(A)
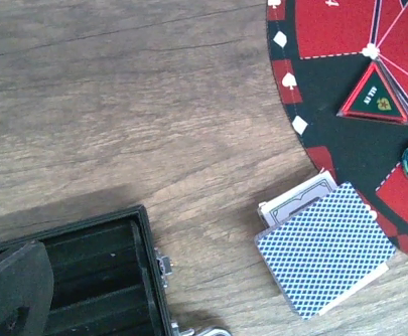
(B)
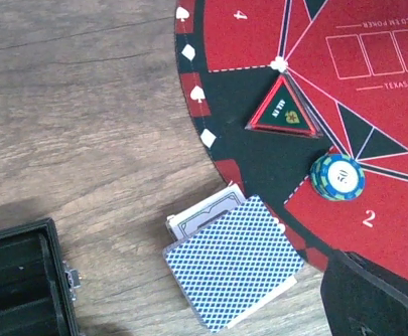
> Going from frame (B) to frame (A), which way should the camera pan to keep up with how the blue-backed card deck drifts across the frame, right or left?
right
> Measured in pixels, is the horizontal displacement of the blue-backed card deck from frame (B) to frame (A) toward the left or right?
right
